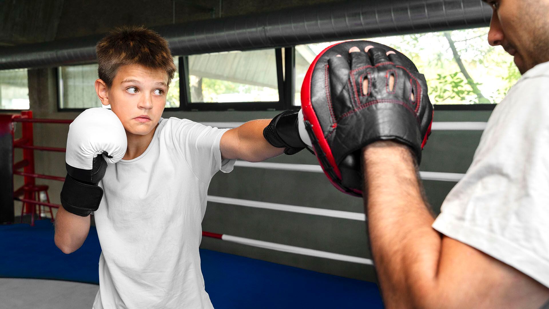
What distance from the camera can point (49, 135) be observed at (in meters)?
5.57

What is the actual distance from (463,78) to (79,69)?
15.7 feet

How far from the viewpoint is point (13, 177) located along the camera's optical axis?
3.99m

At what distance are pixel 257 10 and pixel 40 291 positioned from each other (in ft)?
9.80

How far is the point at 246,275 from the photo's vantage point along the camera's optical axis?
3.04 m

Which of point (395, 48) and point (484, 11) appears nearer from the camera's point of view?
point (484, 11)

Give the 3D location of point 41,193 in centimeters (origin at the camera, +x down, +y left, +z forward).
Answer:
(54, 324, 554)

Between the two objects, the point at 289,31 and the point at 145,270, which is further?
the point at 289,31

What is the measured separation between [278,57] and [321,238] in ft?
5.94

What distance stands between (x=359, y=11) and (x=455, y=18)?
0.63 m

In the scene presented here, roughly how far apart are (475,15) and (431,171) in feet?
4.04

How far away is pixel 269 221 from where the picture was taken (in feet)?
13.1

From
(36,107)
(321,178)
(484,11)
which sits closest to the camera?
(484,11)

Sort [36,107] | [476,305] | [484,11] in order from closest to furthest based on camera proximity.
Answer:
[476,305] → [484,11] → [36,107]

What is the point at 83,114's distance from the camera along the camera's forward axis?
1.23m

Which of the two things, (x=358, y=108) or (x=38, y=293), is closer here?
(x=358, y=108)

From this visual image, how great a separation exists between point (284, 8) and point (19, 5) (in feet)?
13.4

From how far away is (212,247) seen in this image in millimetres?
4305

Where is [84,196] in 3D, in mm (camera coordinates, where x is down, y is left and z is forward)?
(128, 571, 1199)

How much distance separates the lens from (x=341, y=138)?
59cm

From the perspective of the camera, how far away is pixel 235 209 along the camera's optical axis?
13.7ft

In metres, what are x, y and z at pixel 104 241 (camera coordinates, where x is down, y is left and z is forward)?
(0.28, 0.55, 1.29)

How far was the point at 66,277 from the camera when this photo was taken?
9.75 feet
